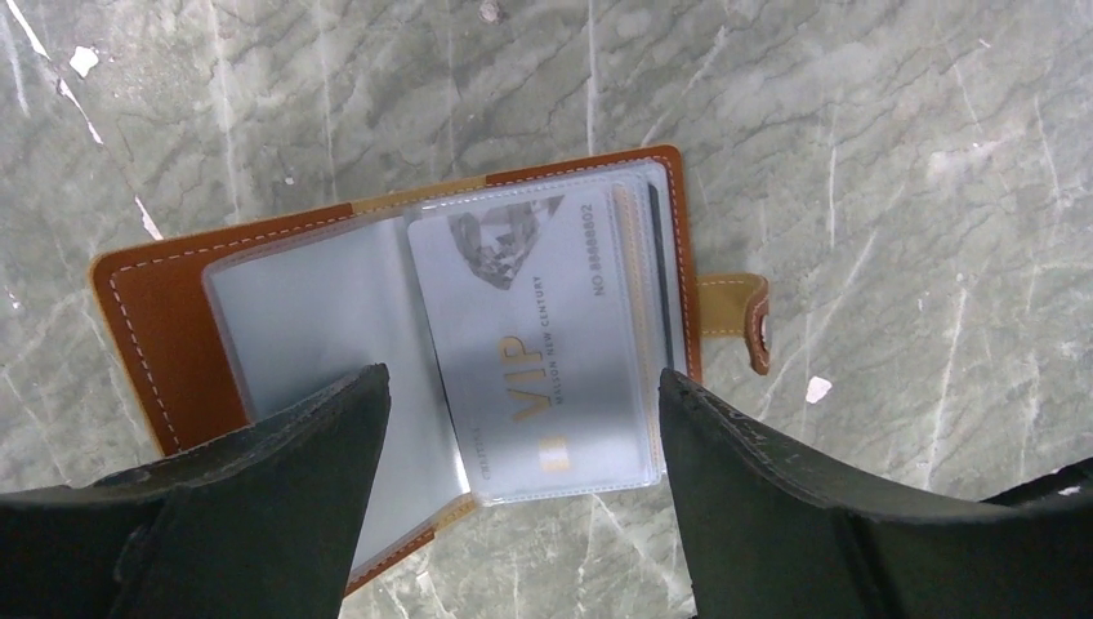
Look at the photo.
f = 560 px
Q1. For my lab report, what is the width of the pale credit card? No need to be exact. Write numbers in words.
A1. six centimetres

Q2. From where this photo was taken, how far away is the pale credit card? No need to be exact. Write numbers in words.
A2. fifteen centimetres

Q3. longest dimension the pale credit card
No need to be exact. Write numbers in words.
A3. nine centimetres

